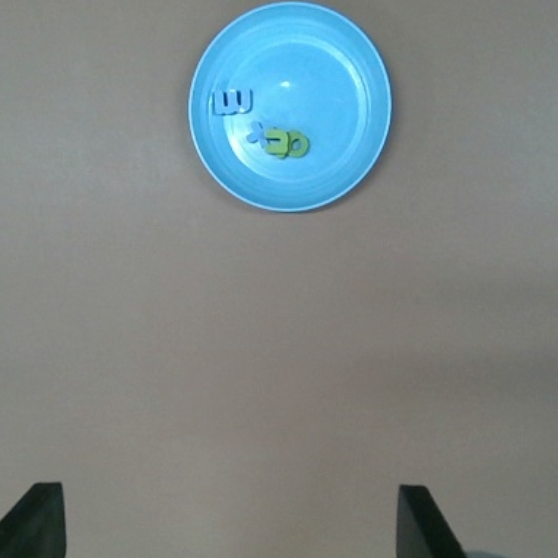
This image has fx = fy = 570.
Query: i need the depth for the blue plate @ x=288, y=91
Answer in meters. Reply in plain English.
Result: Somewhere near 0.571 meters.
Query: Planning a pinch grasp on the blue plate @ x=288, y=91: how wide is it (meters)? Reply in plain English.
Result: Somewhere near 0.198 meters.
